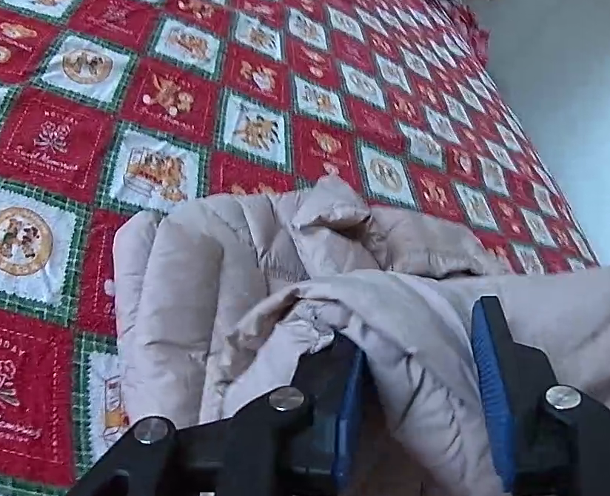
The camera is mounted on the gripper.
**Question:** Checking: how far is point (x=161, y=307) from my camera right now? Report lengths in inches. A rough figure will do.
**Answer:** 10 in

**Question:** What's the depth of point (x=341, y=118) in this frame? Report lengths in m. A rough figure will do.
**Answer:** 0.58 m

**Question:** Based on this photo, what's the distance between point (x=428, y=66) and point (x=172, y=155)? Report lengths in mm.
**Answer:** 728 mm

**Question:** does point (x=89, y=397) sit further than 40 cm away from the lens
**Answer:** nope

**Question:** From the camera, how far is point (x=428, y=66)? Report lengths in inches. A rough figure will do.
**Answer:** 36 in

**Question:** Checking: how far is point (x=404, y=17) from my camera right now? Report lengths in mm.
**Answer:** 1086 mm

